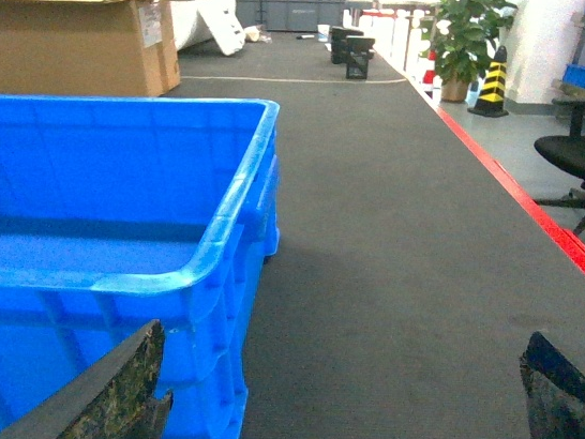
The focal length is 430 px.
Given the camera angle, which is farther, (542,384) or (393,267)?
(393,267)

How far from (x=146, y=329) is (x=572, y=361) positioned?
89 millimetres

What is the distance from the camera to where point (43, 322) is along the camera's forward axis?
212 mm

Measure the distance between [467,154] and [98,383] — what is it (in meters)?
0.873

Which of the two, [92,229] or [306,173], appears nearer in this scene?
[92,229]

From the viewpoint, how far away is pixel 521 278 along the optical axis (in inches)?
18.91

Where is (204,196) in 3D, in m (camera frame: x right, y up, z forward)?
(-0.105, 0.027, 0.515)

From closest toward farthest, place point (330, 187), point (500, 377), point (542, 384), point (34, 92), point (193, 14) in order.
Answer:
point (542, 384), point (500, 377), point (330, 187), point (34, 92), point (193, 14)

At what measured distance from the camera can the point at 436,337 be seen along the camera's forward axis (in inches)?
15.59

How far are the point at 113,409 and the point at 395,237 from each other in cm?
51.2

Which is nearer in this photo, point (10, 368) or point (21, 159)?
point (10, 368)

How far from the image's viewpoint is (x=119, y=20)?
3.444ft

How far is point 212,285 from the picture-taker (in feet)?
0.742

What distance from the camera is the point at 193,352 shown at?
22.3 centimetres

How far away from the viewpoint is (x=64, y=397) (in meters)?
0.073

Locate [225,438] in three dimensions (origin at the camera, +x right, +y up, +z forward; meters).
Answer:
(-0.044, -0.145, 0.279)

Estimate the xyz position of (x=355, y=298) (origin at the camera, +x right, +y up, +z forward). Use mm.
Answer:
(65, -83, 447)

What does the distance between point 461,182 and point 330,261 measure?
346 mm

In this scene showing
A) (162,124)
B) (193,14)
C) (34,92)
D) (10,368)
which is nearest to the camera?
(10,368)

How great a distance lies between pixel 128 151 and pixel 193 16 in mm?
1480

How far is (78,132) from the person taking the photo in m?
0.487

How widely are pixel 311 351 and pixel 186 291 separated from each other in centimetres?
20.6

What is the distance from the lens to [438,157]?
32.62 inches
